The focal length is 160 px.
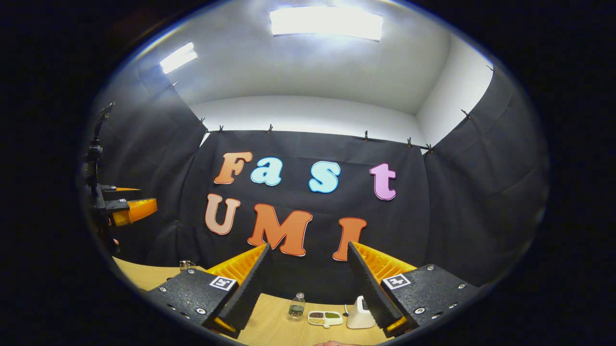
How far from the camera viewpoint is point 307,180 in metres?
0.953

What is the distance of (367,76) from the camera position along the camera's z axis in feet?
5.036

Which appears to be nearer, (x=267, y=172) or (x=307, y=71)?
(x=267, y=172)

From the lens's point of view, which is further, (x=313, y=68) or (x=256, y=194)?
(x=313, y=68)

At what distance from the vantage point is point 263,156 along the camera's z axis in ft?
3.349

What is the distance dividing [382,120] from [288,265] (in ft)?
7.332

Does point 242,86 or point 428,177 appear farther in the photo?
point 242,86

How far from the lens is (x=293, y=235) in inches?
32.43

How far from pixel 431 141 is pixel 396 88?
962mm

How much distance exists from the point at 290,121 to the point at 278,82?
2.798 ft

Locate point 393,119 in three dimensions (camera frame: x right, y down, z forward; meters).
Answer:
(1.266, -0.970, 1.915)

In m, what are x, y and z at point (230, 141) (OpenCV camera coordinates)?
(-0.632, -0.321, 1.108)

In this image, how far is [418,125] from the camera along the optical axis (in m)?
1.847

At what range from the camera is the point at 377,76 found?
58.80 inches

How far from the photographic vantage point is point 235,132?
114.8cm

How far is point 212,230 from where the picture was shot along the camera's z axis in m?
0.815

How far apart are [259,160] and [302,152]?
0.301 meters
